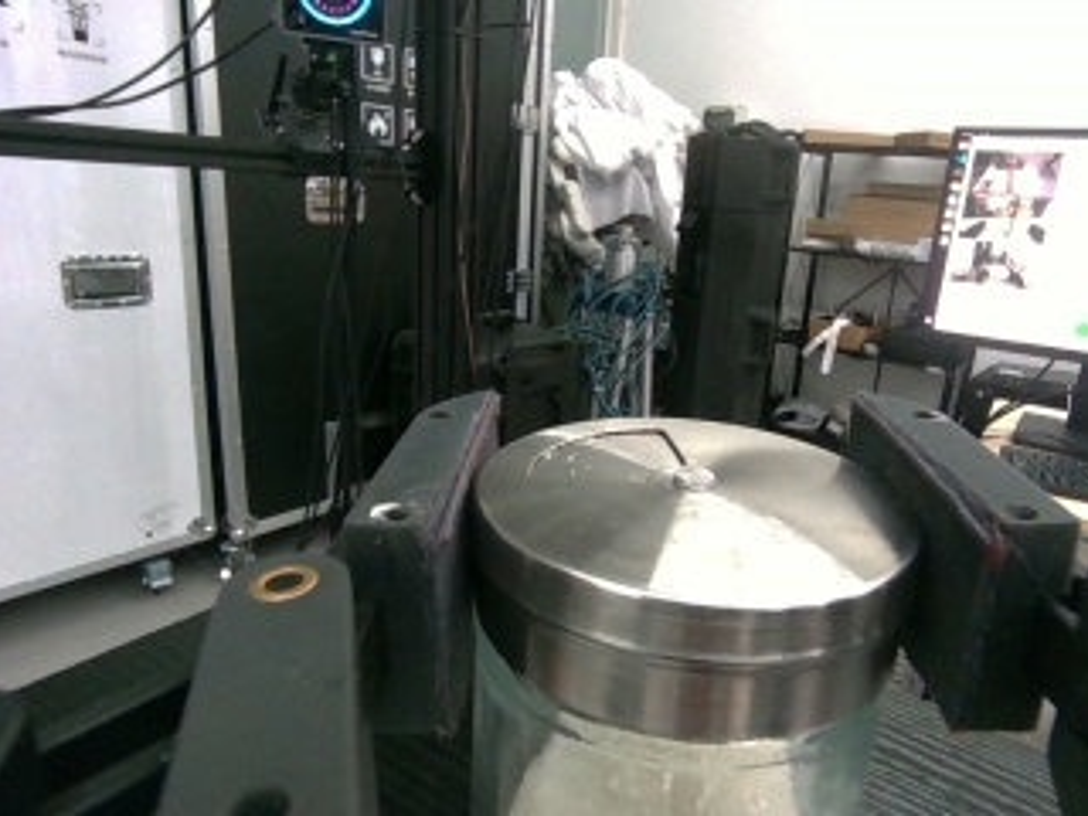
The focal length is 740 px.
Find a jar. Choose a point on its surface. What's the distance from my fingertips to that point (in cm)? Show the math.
Where the fingertips would meet: at (663, 448), depth: about 11.2 cm
Jar: at (691, 549), depth: about 7.4 cm
Ahead = object depth - fingertip depth = 7.4 - 11.2 = -3.8 cm
Right of the fingertips: about 0.0 cm
Down from the fingertips: about 0.8 cm
Distance = sqrt(ahead^2 + right^2 + down^2) = sqrt((-3.8)^2 + 0.0^2 + 0.8^2) = 3.9 cm
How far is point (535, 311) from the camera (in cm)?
242.3
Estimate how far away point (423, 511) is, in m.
0.072
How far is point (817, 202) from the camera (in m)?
3.024
